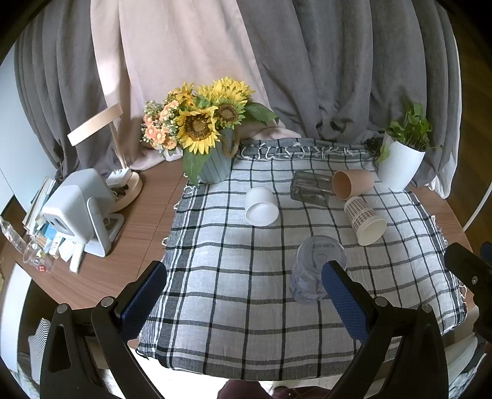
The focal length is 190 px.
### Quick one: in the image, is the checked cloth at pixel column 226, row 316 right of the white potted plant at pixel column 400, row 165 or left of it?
left

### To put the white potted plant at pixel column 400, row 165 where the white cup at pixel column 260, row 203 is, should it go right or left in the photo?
left

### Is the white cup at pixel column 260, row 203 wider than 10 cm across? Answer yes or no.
no

